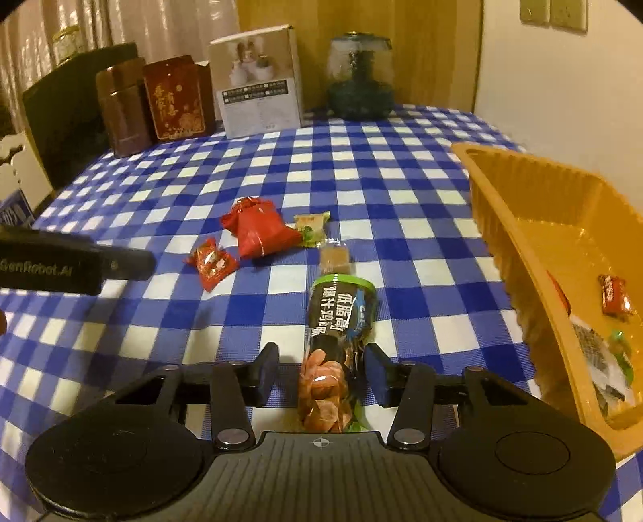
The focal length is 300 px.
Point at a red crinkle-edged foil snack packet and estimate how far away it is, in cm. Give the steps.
Position in the image: (213, 263)
Opposite edges: (198, 273), (225, 251)
Size in pixels = √((225 - 198)² + (273 - 251)²) = 35 px
Real size ≈ 2.8 cm
Depth = focal length · real size / size in pixels = 300 · 2.8 / 35 = 24.0 cm
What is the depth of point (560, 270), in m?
0.21
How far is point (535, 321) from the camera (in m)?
0.14
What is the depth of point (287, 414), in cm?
15.0
